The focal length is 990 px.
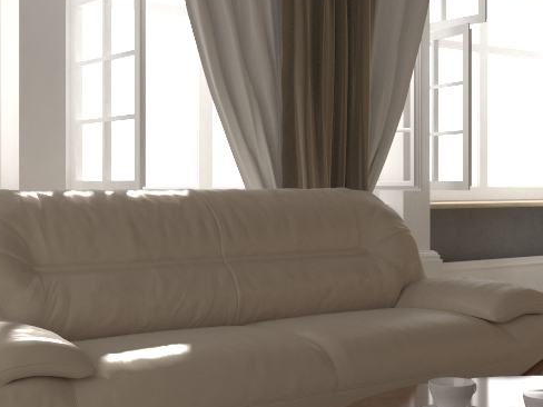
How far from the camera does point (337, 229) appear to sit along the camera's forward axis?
11.9 feet

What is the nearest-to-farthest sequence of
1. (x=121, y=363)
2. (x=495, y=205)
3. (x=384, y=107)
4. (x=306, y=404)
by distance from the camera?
(x=121, y=363) → (x=306, y=404) → (x=384, y=107) → (x=495, y=205)

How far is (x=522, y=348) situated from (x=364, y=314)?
21.6 inches

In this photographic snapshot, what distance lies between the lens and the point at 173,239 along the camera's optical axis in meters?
3.24

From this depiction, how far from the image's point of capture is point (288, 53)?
4.34 metres

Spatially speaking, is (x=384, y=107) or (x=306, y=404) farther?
(x=384, y=107)

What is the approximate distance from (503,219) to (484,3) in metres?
1.58

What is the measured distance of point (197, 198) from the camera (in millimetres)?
3425

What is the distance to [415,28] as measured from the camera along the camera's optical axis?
15.9ft

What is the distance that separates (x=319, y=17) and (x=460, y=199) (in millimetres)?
2224

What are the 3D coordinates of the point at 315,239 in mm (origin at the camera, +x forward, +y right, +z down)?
(3564, 160, 130)

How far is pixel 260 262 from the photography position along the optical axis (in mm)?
3385

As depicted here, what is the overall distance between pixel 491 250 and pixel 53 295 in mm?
3910

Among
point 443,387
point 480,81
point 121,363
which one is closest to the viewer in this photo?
point 443,387

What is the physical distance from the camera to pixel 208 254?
330 centimetres

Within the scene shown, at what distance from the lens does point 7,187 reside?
421 centimetres

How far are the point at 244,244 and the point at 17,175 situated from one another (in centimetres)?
123

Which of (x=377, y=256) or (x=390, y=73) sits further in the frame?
(x=390, y=73)

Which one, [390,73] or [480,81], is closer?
[390,73]

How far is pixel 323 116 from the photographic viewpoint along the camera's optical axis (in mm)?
4403

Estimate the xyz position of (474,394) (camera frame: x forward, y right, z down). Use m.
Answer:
(2.43, 0.50, 0.47)

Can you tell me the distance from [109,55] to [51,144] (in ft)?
1.75

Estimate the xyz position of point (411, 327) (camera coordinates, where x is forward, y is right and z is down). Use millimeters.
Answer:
(3094, 441, 391)
